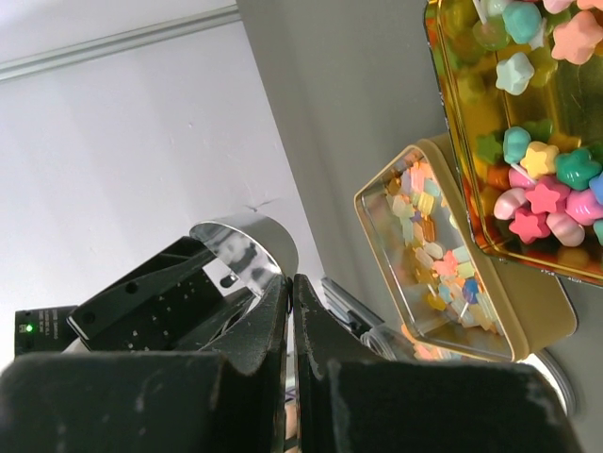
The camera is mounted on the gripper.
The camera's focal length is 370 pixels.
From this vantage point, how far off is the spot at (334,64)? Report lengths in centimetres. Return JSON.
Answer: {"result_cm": 48.9}
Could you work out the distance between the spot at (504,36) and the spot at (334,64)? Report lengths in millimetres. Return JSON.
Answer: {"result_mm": 295}
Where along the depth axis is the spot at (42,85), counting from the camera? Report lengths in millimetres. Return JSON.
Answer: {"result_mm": 823}
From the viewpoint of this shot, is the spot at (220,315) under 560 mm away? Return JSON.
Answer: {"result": true}
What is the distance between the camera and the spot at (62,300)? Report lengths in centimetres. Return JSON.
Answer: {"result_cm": 90.9}
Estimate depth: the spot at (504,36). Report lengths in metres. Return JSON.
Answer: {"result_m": 0.224}
